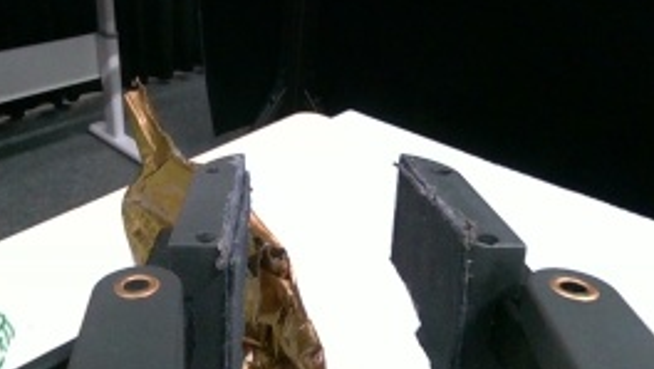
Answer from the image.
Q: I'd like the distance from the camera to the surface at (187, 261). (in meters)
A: roughly 0.073 meters
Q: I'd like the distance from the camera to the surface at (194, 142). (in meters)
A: roughly 1.900 meters
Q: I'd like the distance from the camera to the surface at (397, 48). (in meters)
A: roughly 1.493 meters
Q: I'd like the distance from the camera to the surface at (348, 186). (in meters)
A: roughly 0.476 meters
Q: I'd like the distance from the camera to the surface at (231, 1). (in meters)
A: roughly 1.446 meters
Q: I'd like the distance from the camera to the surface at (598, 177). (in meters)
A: roughly 1.319 meters
